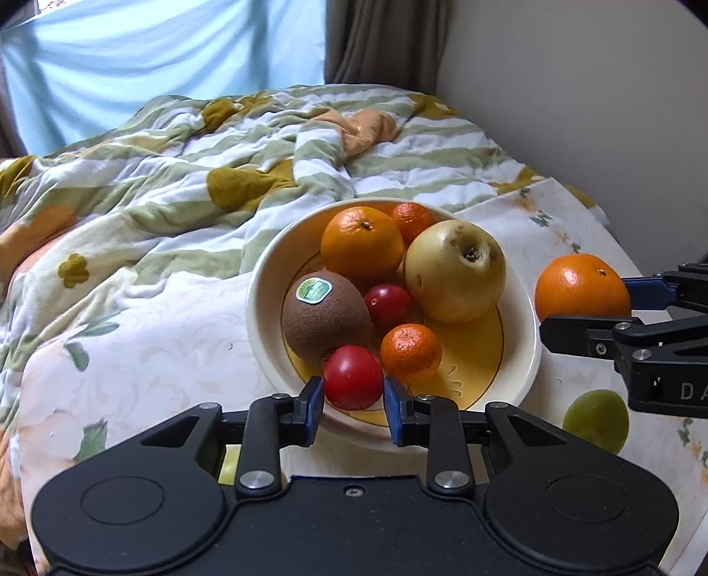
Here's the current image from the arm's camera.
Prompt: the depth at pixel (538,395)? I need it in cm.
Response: 20.8 cm

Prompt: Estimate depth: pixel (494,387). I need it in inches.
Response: 7.8 in

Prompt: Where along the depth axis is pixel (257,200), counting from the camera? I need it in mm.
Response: 546 mm

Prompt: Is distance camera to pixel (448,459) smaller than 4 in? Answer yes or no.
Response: yes

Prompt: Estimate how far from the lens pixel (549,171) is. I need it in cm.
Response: 80.6 cm

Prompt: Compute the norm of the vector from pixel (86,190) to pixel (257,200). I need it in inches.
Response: 16.5 in

